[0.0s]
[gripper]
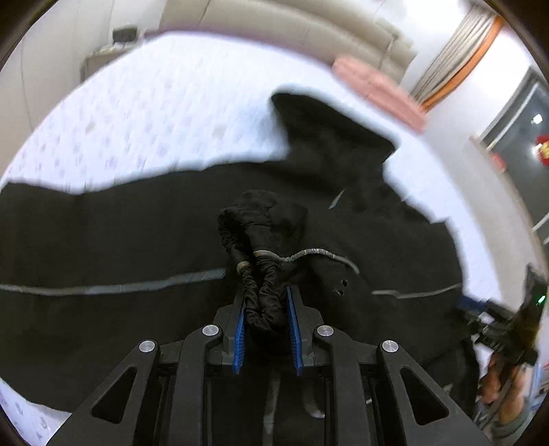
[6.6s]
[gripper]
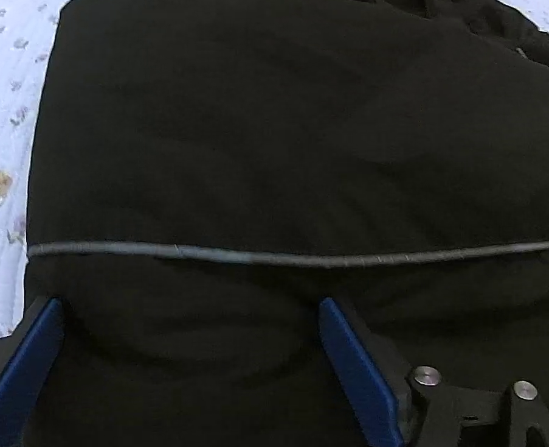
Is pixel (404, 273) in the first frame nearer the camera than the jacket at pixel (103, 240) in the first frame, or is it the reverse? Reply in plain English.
The closer one is the jacket at pixel (103, 240) in the first frame.

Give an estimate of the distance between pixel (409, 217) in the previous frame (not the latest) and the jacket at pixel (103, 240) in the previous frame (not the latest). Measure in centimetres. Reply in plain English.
It comes to 42.2 centimetres.

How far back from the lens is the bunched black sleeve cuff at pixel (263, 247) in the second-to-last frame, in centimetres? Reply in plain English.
It's 11.6 centimetres away.

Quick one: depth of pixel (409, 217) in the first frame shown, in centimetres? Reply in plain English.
Looks like 31.8 centimetres.

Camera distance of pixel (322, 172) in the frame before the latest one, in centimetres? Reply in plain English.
26.4 centimetres or so.

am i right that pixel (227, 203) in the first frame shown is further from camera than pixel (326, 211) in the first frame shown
No

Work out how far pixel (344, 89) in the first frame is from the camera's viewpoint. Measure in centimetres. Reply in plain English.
About 84.9 centimetres from the camera.

